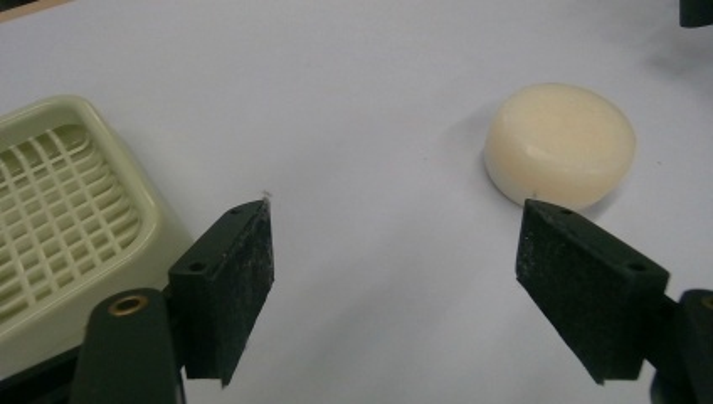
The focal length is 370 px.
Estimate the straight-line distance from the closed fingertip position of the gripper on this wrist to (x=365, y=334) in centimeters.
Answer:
6.4

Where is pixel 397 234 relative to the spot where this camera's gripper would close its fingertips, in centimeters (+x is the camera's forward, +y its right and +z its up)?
(6.6, 1.1, -0.8)

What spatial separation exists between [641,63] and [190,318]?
31.4 centimetres

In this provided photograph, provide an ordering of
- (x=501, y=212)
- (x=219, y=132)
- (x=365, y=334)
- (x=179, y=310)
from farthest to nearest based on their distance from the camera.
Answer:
(x=219, y=132) > (x=501, y=212) > (x=365, y=334) > (x=179, y=310)

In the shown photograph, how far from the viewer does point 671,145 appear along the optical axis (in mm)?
208

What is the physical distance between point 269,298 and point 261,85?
0.479ft

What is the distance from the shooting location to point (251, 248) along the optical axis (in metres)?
0.083

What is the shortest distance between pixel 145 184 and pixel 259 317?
7.6cm

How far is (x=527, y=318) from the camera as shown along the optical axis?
156mm

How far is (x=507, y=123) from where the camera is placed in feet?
0.577

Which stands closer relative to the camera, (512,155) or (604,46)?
(512,155)

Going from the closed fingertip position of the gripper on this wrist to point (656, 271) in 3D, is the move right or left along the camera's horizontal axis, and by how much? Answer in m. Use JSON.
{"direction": "right", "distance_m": 0.044}

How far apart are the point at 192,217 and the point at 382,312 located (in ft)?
0.352

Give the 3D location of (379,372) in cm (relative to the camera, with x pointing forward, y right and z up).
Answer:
(14.6, 0.9, -6.8)

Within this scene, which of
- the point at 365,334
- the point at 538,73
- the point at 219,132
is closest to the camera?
the point at 365,334

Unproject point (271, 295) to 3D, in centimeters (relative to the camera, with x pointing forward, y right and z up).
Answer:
(16.5, -3.8, -4.2)

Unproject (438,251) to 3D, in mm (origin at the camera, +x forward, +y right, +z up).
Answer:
(174, 39, -24)

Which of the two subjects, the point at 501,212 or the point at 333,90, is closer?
the point at 501,212

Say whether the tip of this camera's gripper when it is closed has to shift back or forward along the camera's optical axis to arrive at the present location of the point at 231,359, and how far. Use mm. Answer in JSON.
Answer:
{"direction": "back", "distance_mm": 41}

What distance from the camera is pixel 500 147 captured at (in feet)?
0.580

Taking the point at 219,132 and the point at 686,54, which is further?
the point at 686,54

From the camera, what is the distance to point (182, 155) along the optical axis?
21.0cm

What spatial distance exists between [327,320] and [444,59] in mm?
193

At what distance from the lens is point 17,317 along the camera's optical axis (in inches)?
5.11

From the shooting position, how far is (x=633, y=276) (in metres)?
0.064

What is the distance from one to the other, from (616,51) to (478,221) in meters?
0.186

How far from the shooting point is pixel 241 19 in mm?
284
